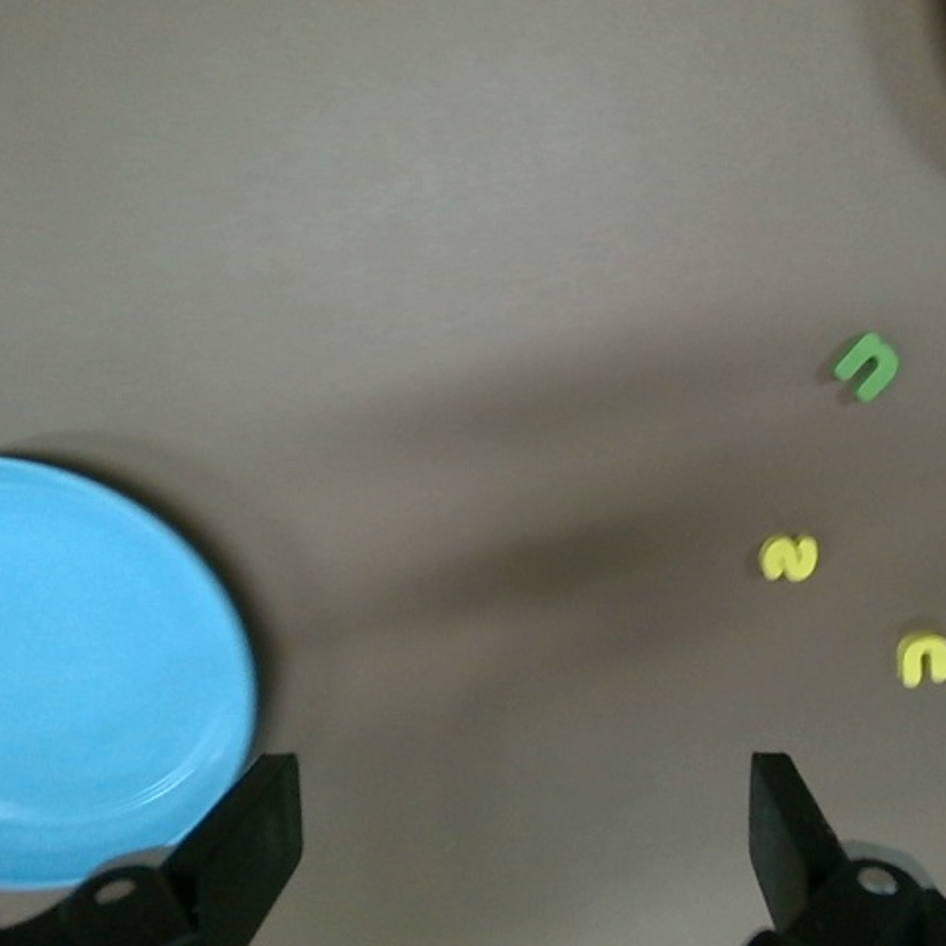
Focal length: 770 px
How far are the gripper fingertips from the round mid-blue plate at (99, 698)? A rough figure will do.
27 centimeters
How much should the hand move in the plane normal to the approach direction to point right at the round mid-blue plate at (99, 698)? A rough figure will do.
left 20 centimeters; down 5 centimeters
